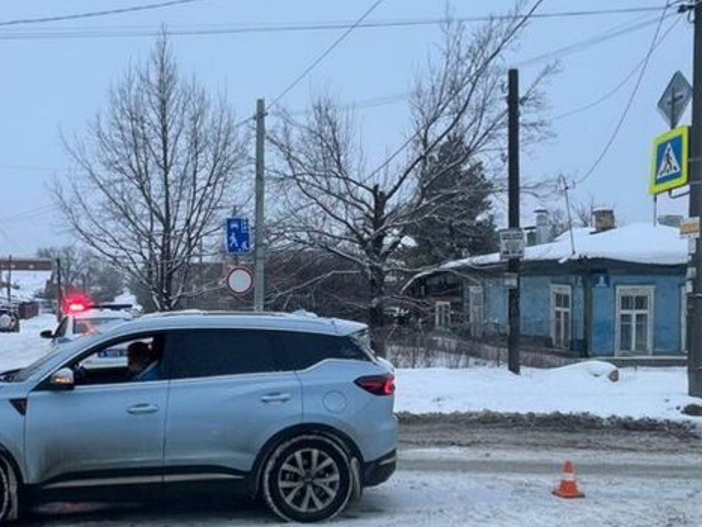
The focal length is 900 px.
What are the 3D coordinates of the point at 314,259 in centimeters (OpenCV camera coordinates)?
(-123, -12, 3010)

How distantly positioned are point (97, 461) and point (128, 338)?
0.96m

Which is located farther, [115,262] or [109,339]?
[115,262]

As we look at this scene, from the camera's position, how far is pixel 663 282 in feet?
92.5

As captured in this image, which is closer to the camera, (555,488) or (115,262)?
(555,488)

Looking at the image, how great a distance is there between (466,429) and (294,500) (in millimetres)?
6201

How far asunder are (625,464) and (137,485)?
5.73 meters

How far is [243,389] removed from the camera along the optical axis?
6.84 meters

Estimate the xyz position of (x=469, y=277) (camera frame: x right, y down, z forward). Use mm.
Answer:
(4068, 499, 31376)

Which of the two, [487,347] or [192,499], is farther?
[487,347]

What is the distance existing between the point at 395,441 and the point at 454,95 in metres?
23.4

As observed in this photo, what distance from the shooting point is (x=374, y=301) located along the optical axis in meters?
28.6

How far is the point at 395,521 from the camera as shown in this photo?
7.00 m

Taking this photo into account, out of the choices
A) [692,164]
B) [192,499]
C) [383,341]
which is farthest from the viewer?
[383,341]

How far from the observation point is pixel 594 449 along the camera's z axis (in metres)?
11.2

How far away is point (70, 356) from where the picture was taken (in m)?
6.71

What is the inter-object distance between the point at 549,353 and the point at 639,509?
73.6 ft

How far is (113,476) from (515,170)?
1481 cm

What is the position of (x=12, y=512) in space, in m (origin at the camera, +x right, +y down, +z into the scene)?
(-2.44, 1.80, 6.37)

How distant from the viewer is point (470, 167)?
29.7m

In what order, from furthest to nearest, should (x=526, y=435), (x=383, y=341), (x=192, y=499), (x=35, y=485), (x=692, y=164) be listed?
(x=383, y=341) → (x=692, y=164) → (x=526, y=435) → (x=192, y=499) → (x=35, y=485)

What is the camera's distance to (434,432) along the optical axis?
1230cm

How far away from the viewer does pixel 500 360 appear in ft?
87.3
